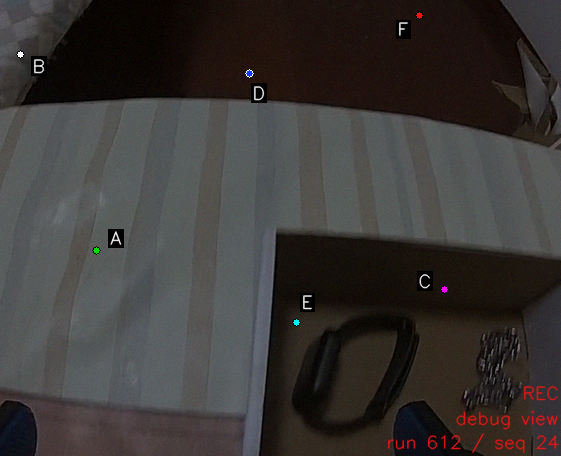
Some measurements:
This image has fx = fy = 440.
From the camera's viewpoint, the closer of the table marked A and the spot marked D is the table marked A.
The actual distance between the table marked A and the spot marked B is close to 0.281 m.
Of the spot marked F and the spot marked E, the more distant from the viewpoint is the spot marked F.
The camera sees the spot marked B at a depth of 0.373 m.
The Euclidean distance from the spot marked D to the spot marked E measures 0.886 m.
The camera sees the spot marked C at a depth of 0.229 m.
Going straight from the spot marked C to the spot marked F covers 1.300 m.
